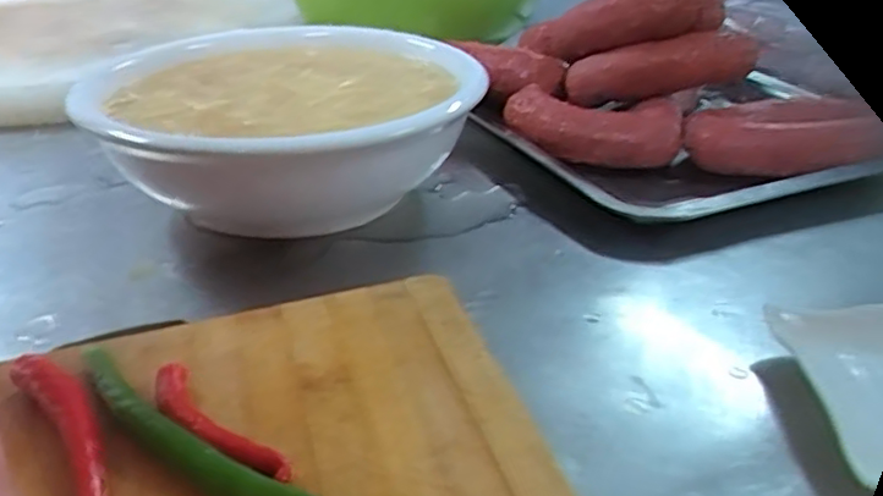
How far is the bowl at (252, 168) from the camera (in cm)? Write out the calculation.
Edge pixels: (64, 101), (481, 98)
Actual size ≈ 26.5 cm
Size in the image = √((481 - 64)² + (101 - 98)²) = 417 px
Focal length ≈ 740 px
Distance = focal length × actual size / size in the image = 740 × 26.5 / 417 = 47.0 cm
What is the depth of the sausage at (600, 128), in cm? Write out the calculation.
Edge pixels: (503, 118), (681, 136)
Actual size ≈ 12.8 cm
Size in the image = √((681 - 503)² + (136 - 118)²) = 179 px
Distance = focal length × actual size / size in the image = 740 × 12.8 / 179 = 52.9 cm
